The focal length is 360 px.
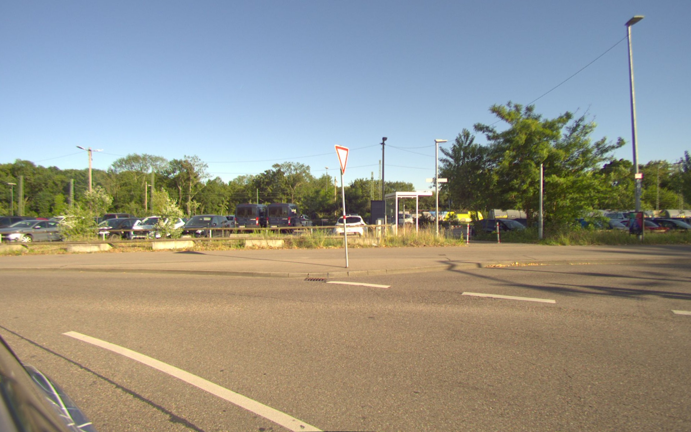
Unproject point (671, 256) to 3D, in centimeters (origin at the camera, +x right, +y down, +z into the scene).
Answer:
(990, 122, 1073)

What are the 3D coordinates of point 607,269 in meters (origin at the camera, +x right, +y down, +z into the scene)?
(6.89, 1.37, 9.26)

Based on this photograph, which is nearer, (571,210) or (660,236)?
(660,236)

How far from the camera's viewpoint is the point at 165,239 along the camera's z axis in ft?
59.0

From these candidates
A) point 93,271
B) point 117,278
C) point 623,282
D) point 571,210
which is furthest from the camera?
point 571,210

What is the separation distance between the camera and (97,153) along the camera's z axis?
37.4 metres

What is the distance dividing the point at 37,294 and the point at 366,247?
10347mm

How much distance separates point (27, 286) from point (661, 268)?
15807mm

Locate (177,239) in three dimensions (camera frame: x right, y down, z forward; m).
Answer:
(-8.01, 1.18, 17.69)

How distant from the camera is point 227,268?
10415 mm

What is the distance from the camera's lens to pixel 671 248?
41.1 feet

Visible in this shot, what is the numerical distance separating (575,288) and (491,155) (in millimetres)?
12439

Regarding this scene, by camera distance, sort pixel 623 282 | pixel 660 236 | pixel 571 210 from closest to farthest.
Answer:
pixel 623 282, pixel 660 236, pixel 571 210

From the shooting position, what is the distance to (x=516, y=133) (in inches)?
664

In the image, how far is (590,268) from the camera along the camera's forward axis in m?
9.60

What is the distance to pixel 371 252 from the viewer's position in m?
13.3

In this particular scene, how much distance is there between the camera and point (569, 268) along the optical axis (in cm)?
961

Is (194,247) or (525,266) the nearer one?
(525,266)

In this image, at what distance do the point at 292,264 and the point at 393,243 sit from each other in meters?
5.73

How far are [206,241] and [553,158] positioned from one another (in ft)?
55.1

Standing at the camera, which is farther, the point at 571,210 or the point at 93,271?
the point at 571,210

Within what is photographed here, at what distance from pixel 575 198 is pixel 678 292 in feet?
36.8

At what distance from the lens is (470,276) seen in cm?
874
